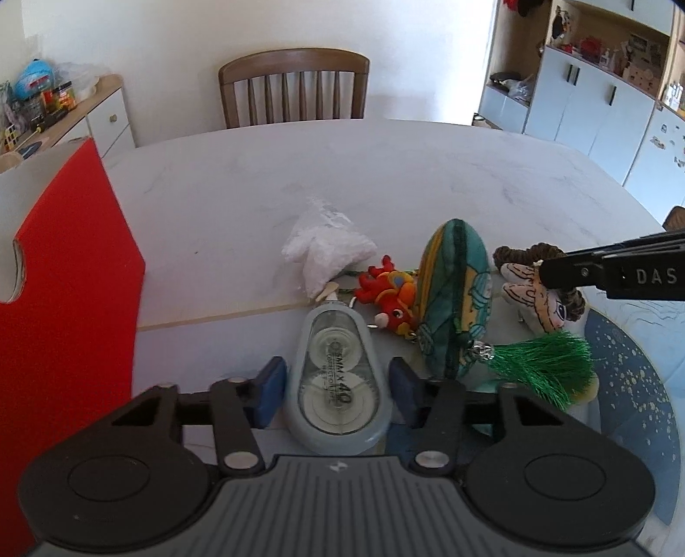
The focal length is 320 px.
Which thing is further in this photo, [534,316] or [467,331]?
[534,316]

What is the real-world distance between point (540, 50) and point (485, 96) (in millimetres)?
795

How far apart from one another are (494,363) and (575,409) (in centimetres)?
8.0

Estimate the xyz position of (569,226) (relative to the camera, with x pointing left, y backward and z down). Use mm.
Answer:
(-239, -280, -56)

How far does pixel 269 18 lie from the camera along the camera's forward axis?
2.378 feet

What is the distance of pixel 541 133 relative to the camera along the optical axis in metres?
1.958

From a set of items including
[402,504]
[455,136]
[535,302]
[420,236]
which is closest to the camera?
[402,504]

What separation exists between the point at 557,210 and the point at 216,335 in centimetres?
35.3

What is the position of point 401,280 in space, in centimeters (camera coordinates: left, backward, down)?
(-3.5, -19.2, 0.1)

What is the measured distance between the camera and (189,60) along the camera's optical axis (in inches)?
29.40

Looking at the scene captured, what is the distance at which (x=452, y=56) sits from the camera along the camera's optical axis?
3.099 feet

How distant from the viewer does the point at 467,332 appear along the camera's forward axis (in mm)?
143

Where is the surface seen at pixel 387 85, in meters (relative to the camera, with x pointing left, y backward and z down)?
(-0.157, -0.991, -0.676)

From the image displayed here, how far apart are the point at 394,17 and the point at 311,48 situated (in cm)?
31.9

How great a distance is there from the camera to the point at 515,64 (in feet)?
7.211

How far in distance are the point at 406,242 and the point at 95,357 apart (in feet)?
0.706

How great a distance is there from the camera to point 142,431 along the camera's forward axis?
6.0 cm

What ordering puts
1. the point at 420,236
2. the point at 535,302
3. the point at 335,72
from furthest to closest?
1. the point at 335,72
2. the point at 420,236
3. the point at 535,302

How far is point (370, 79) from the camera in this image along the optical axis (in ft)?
3.154

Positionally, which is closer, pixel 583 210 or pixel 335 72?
pixel 583 210

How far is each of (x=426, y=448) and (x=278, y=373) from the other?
0.079m

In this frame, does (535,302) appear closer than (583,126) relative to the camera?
Yes

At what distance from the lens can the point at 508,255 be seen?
0.655 ft
